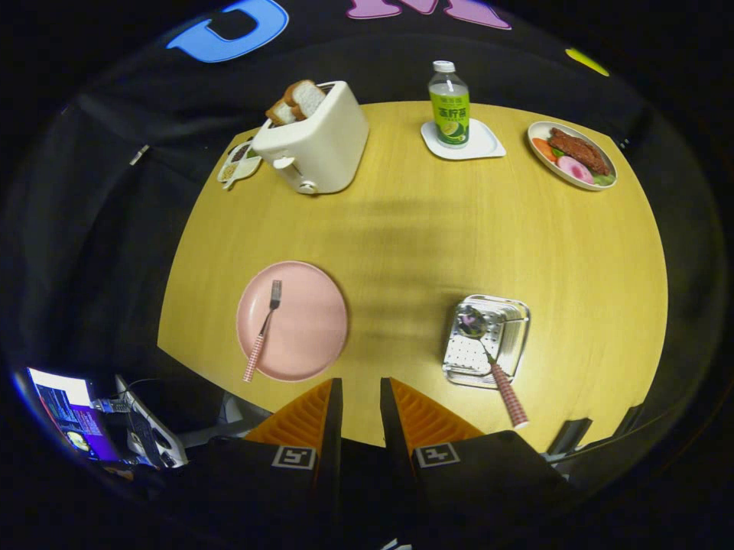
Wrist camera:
| true distance the point at 542,347 to the yellow round wooden table at pixel 417,237 | 25.4 centimetres. |
| camera proximity the round pink plate vs the point at 500,257 | The point at 500,257. |
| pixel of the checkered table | No checkered table in this image. |
